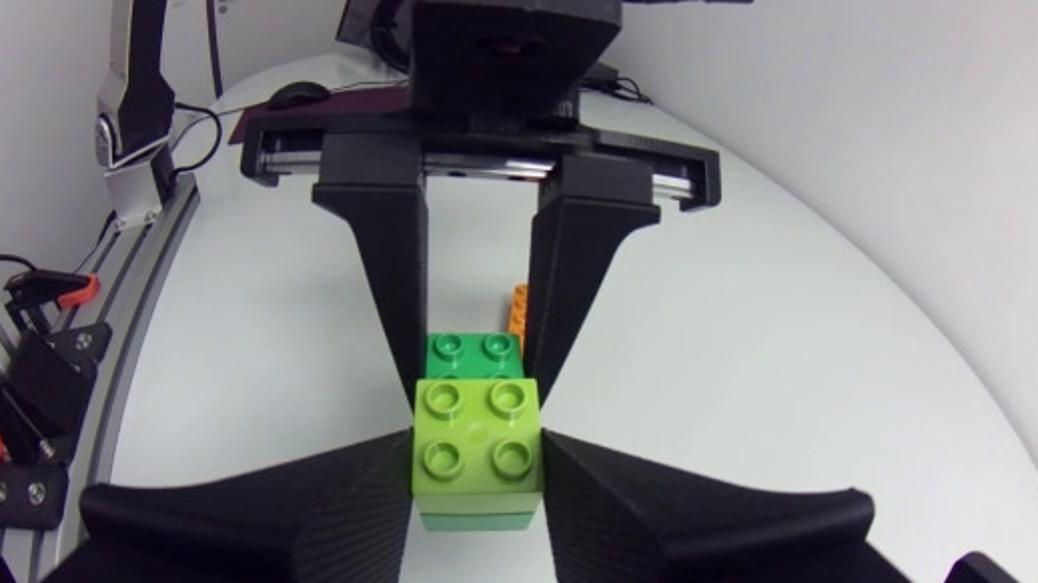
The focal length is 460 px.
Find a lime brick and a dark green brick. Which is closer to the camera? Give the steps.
Lime brick: pixel (477, 445), depth ≈ 11.5 cm
Dark green brick: pixel (471, 353), depth ≈ 14.4 cm
Compare the depths: 11.5 < 14.4
Closer to the camera: lime brick
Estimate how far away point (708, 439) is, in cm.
26.3
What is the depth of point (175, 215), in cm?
38.1
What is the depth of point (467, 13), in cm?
7.5
